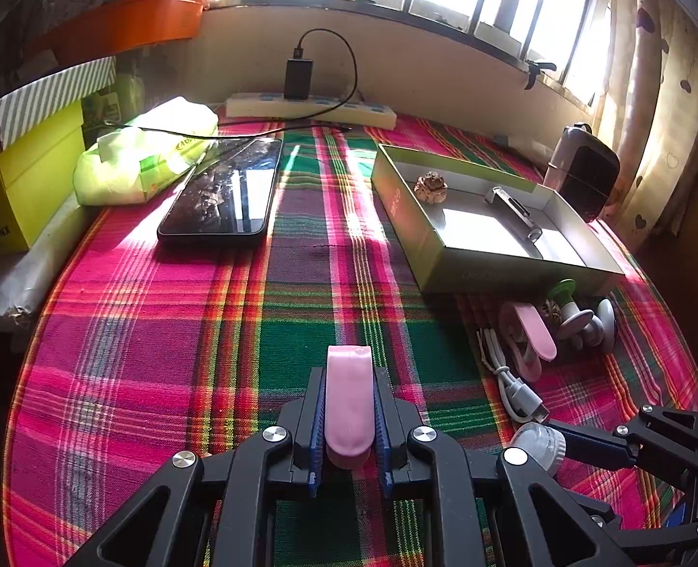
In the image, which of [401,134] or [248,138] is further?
[401,134]

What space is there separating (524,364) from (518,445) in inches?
2.05

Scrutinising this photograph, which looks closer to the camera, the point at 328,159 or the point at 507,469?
the point at 507,469

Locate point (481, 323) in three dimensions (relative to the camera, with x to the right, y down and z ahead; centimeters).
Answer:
(8.2, 2.3, 16.9)

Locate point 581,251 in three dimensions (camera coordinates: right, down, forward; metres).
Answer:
(0.267, -0.042, 0.264)

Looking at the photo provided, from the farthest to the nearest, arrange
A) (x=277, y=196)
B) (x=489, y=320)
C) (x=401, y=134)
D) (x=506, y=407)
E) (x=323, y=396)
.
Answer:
1. (x=401, y=134)
2. (x=277, y=196)
3. (x=489, y=320)
4. (x=506, y=407)
5. (x=323, y=396)

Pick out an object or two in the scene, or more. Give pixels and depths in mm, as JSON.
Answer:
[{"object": "black phone", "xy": [225, 193], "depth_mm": 197}, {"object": "dark speaker", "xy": [584, 172], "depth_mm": 294}, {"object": "pink clip", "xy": [349, 403], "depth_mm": 99}, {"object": "tissue pack", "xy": [145, 152], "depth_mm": 176}, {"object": "power strip", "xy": [312, 107], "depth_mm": 376}]

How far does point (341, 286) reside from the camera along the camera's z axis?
16.9cm

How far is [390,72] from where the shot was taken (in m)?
0.459

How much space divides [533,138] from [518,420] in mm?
708

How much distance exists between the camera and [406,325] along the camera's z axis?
158 millimetres

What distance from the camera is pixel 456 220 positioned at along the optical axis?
244mm

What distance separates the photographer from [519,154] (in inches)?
19.70

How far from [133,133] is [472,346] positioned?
0.295m

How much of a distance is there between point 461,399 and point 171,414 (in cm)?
13.6

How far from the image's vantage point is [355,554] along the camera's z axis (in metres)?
0.077

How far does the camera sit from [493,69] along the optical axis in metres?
0.446

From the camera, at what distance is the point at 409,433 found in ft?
0.254
